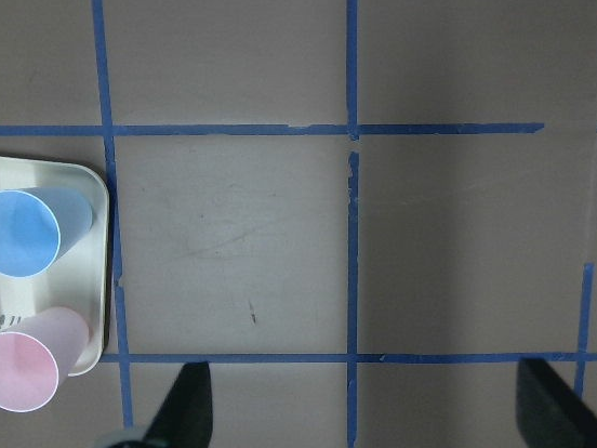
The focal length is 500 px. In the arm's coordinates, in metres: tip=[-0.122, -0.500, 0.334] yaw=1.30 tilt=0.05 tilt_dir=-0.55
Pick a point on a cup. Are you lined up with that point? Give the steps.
Cup: at (22, 364)
Where the gripper would land: (339, 194)
Error right in the image ≈ -0.288 m
Error up in the image ≈ -0.141 m
Image right, in the arm's axes = (cos(yaw), sin(yaw)) = (cos(1.30), sin(1.30)) = (0.267, 0.964)
Image up, in the arm's axes = (-sin(yaw), cos(yaw)) = (-0.964, 0.267)
Move = error right × image right + error up × image up = -0.288 × (0.267, 0.964) + (-0.141) × (-0.964, 0.267) = (0.059, -0.315) m
Target = tip + move = (-0.122, -0.500) + (0.059, -0.315) = (-0.063, -0.815) m
Distance to move = √(0.059² + (-0.315)²) = 0.320 m
Lined up (within 0.02 m)? 0.320 ≥ 0.02, so no
